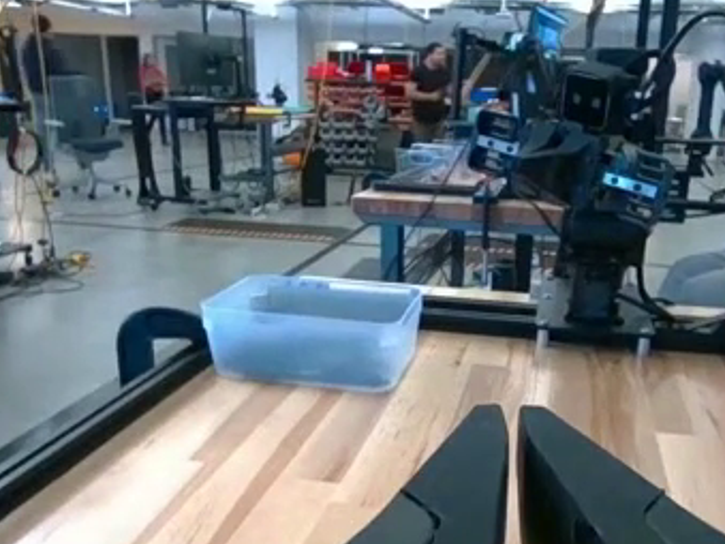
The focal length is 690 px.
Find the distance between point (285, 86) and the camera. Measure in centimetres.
511.9cm

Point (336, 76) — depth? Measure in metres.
4.917m

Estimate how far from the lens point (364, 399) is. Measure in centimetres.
60.7cm

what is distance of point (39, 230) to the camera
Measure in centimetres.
430.3cm

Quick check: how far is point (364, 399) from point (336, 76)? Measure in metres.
4.548m

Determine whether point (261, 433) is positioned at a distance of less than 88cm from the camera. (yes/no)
yes

